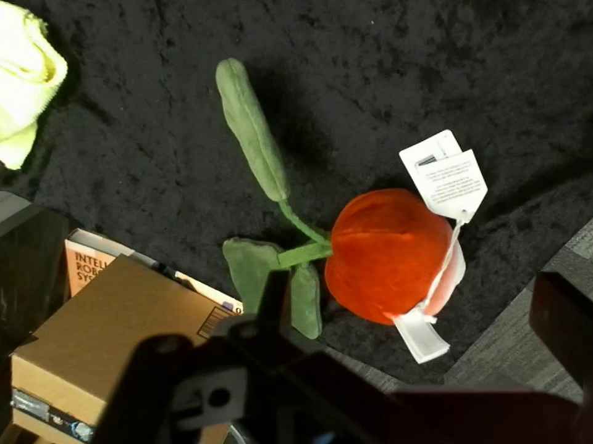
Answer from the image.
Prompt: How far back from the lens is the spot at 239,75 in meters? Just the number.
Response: 0.228

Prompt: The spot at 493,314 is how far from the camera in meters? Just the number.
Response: 0.315

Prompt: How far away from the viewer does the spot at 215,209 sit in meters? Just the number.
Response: 0.342

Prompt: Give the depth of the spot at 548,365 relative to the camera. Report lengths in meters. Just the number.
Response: 1.402

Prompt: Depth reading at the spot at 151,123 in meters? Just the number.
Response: 0.320

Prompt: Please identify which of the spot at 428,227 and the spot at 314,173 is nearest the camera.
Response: spot at 428,227

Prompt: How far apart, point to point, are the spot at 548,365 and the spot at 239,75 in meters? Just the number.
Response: 1.539

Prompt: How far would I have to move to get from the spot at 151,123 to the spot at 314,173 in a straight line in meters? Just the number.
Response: 0.119

